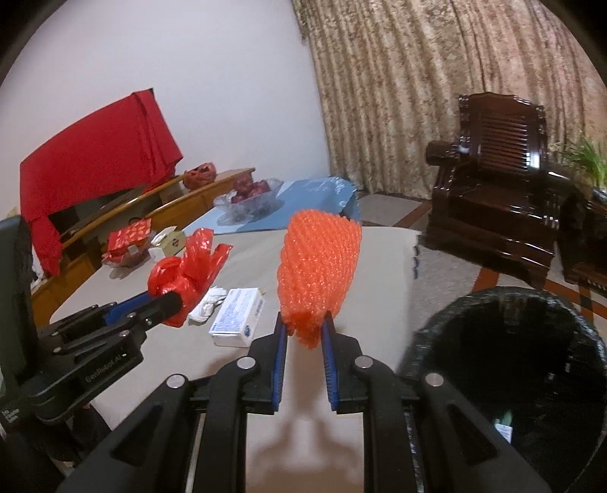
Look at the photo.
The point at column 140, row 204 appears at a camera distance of 4ft.
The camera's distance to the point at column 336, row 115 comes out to 7ft.
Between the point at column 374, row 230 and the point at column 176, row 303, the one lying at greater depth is the point at column 374, row 230.
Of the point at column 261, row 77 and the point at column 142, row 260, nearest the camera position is the point at column 142, row 260.
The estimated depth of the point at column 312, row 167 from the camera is 8ft.
